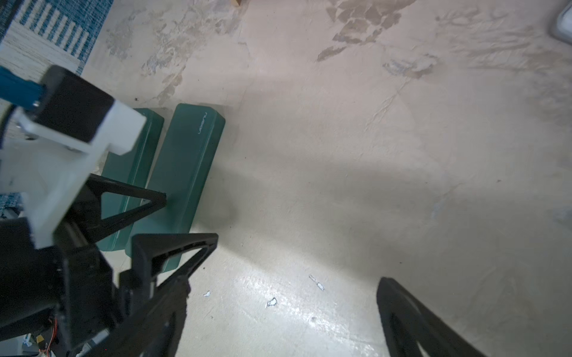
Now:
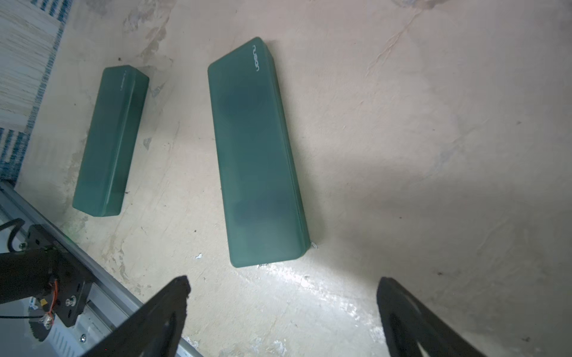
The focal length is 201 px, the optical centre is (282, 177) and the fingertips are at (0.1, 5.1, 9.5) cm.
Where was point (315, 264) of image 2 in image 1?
[322, 305]
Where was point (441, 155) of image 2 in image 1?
[434, 205]
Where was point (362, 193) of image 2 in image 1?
[364, 237]
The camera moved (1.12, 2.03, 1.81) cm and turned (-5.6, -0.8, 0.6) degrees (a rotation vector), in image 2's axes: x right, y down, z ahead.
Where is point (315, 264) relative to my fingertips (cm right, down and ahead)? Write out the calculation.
In image 1: (322, 305)
Lens distortion: small, but non-square pixels can throw off triangulation
Estimated depth: about 17.5 cm
Right of the camera: about 2.9 cm
Down from the camera: about 7.1 cm
Offset = (right, down, depth) - fingertips = (2.9, 7.1, 17.5) - (0.1, 5.1, 9.5) = (2.8, 2.0, 8.0) cm
Between the fingers? no
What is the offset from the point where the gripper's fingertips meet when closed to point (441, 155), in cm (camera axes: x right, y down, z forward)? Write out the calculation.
In image 1: (434, 205)
Lens distortion: small, but non-square pixels can throw off triangulation
Estimated depth: about 15.1 cm
Right of the camera = (x - centre x) * depth / focal length = (441 - 282) * 15.1 / 201 = 11.9 cm
Down from the camera = (y - centre y) * depth / focal length = (155 - 177) * 15.1 / 201 = -1.7 cm
Offset = (right, down, depth) - fingertips = (11.9, -1.7, 15.1) - (0.1, 5.1, 9.5) = (11.8, -6.8, 5.6) cm
Between the fingers? no
